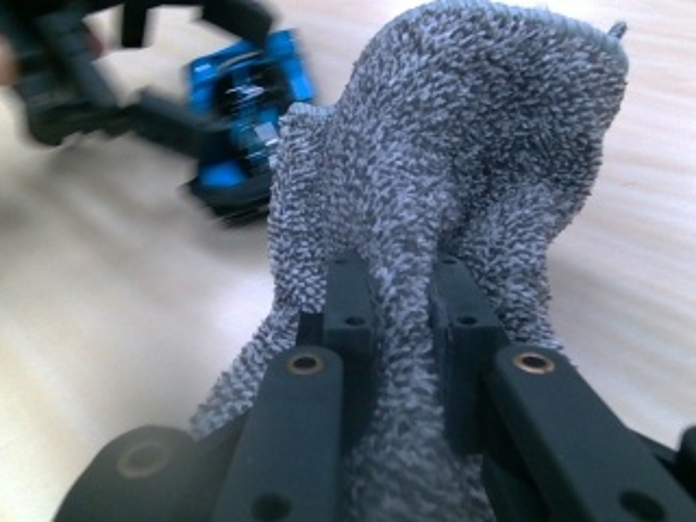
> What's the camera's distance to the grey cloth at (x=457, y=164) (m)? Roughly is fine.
0.10 m.
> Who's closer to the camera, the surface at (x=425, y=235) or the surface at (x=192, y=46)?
The surface at (x=425, y=235).
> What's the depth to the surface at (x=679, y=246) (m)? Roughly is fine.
0.17 m.
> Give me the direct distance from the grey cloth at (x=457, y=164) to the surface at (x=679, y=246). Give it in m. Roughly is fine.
0.13 m.
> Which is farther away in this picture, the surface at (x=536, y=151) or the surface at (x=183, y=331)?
The surface at (x=183, y=331).
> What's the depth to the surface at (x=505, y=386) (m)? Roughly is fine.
0.06 m.
